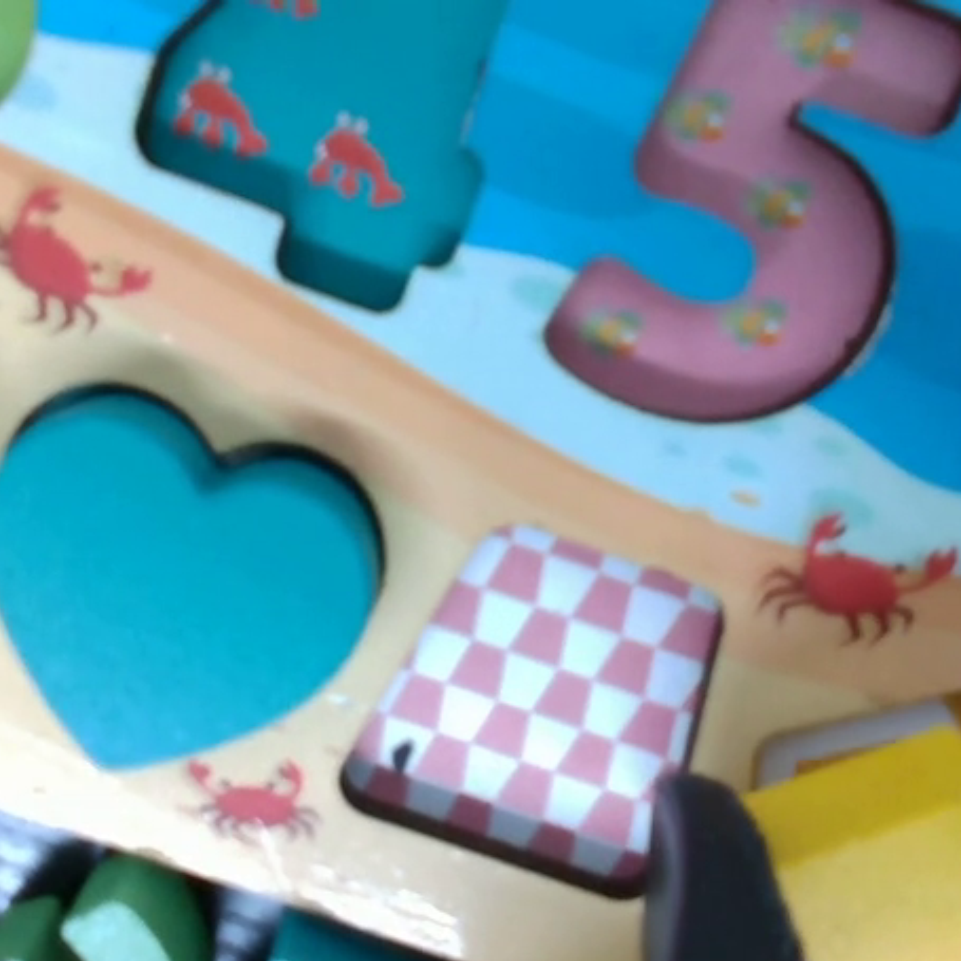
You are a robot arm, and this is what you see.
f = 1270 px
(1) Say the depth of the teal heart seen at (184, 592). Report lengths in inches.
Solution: 4.0 in
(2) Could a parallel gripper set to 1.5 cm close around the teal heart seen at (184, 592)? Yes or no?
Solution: no
